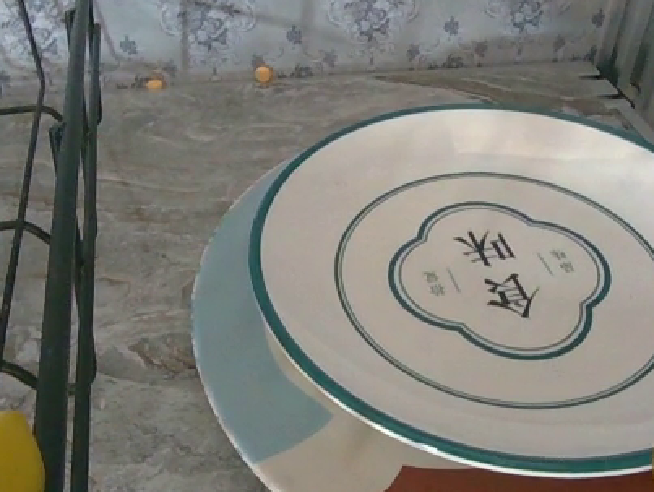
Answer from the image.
Along the optical axis, the spot at (242, 246) is offset behind the spot at (630, 332) by 0.047 meters.
Along the optical axis, the spot at (640, 224) is offset behind the spot at (451, 434) by 0.081 meters.
Along the optical axis, the spot at (440, 159) is offset behind the spot at (570, 398) by 0.101 meters.
The spot at (117, 476) is at a depth of 0.222 meters.
The spot at (630, 332) lies at a distance from the spot at (570, 398) of about 0.043 meters.
Measured point to point, the spot at (242, 246) and the spot at (451, 434) are 0.127 meters apart.
